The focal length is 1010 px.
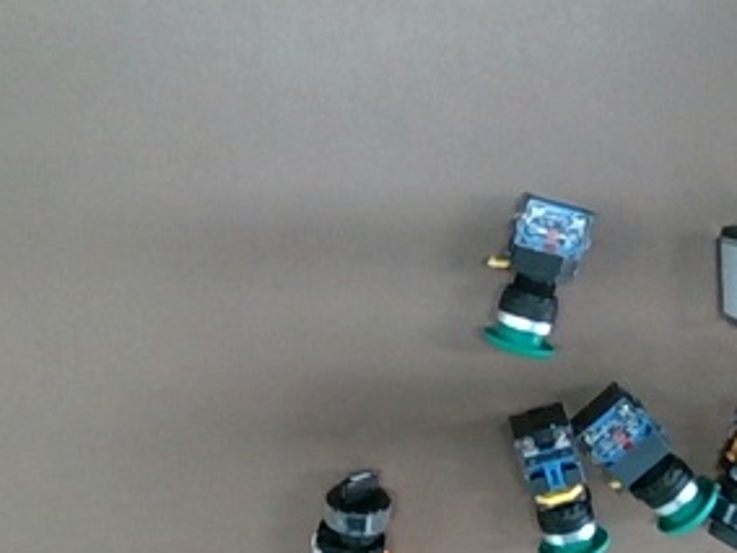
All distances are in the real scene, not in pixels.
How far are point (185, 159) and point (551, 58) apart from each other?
0.627 feet

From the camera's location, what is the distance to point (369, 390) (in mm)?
537

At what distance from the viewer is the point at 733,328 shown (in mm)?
518

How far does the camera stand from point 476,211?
514mm

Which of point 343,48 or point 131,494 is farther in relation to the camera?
point 131,494

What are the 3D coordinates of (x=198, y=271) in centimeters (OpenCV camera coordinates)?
(-8.8, -0.3, 52.9)

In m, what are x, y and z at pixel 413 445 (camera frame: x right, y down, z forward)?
(0.025, 0.091, 0.542)

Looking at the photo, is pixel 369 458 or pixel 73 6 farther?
pixel 369 458

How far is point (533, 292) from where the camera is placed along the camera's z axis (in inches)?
19.71

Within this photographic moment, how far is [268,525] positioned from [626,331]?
0.729 ft

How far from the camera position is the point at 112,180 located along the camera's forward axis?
52.2 centimetres

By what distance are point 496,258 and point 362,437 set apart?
12.2 centimetres

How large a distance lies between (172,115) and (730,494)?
348 mm

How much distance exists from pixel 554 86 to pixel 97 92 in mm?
229

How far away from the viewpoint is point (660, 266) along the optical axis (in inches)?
20.22

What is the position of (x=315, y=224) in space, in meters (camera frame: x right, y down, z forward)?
(-0.027, -0.027, 0.520)

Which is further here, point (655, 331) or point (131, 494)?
point (131, 494)

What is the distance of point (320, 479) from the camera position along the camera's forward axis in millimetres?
549

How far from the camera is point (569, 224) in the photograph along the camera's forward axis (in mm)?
489

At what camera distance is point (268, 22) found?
0.501 metres

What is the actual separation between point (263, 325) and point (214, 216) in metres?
0.063
